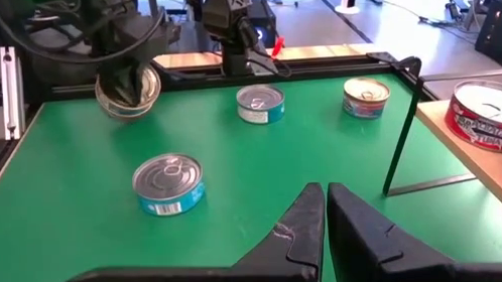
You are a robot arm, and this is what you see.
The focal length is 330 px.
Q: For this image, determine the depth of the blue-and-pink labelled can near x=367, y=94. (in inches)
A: 23.5 in
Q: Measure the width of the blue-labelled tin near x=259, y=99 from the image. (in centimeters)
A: 7.8 cm
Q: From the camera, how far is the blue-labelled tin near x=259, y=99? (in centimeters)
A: 58.5 cm
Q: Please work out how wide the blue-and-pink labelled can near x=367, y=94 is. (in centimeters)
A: 7.5 cm
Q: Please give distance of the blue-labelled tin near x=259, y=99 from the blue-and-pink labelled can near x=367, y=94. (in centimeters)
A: 19.5 cm
